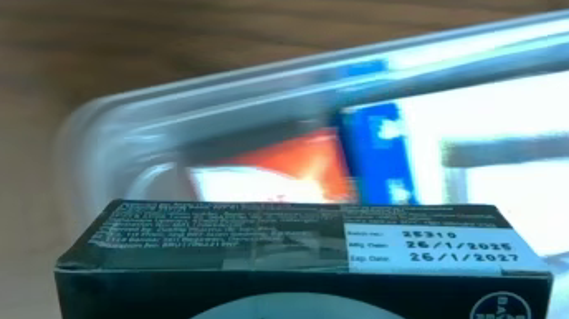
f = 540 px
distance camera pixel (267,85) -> ~19.5 cm
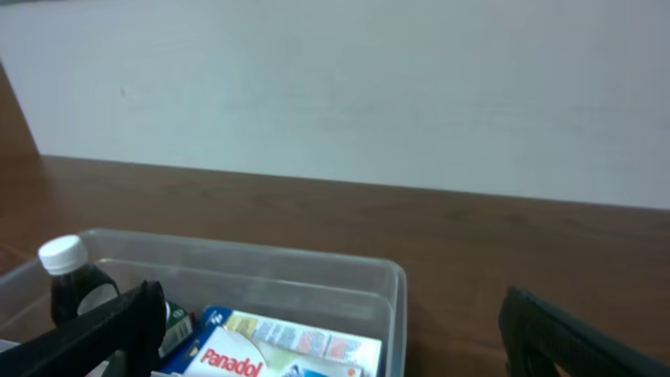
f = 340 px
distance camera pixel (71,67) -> ~73.2 cm
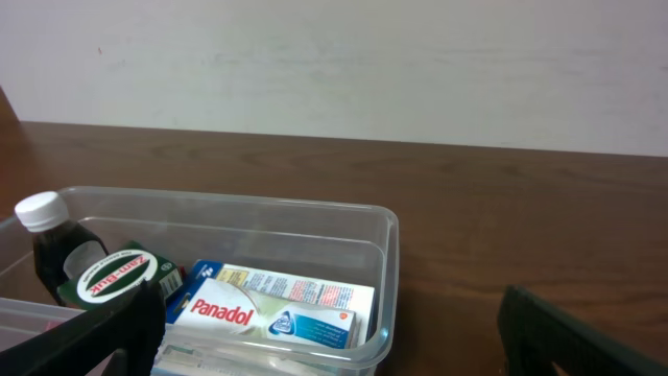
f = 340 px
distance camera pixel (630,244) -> ~33.7 cm
